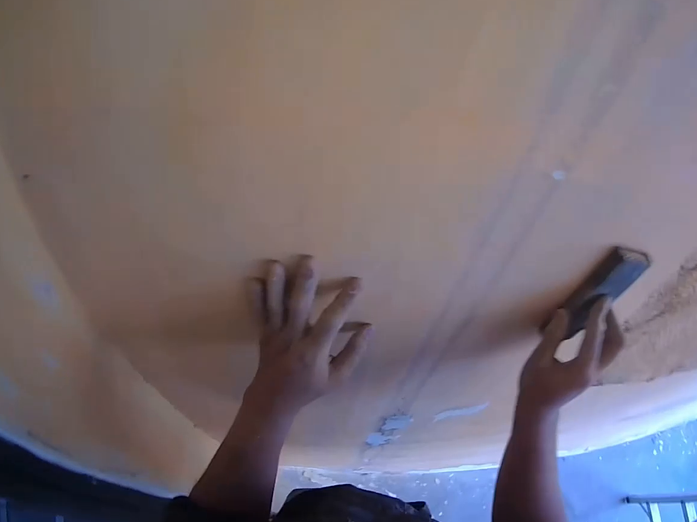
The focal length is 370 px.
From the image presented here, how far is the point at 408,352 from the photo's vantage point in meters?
0.402

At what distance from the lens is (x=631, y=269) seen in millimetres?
247

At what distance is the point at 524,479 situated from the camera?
0.346 meters

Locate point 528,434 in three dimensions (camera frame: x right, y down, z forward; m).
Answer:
(0.181, 0.195, 0.337)

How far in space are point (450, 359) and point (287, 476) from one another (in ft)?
4.227

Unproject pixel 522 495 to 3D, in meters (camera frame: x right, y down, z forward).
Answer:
(0.185, 0.293, 0.348)

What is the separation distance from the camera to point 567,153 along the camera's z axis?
188 mm

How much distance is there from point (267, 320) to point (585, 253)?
27.9 cm

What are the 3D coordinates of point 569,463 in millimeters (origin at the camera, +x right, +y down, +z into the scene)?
(1006, 1062, 1411)

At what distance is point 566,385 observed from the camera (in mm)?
298

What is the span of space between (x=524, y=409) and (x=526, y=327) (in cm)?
9.1

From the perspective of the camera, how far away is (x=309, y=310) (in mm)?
306

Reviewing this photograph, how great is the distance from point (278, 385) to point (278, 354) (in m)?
0.030

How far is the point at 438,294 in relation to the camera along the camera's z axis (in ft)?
1.011

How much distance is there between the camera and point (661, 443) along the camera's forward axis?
4.676 feet

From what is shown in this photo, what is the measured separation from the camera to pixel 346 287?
0.295 m
